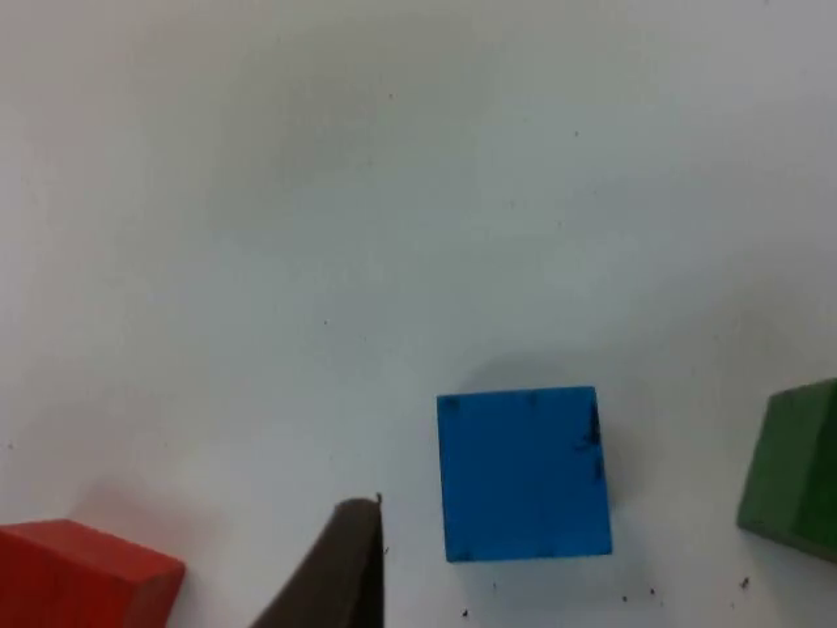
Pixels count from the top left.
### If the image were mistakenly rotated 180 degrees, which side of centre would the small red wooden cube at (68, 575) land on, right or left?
right

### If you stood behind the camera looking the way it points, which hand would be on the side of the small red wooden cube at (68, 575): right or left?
left

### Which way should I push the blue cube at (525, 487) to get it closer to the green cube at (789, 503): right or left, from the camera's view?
right

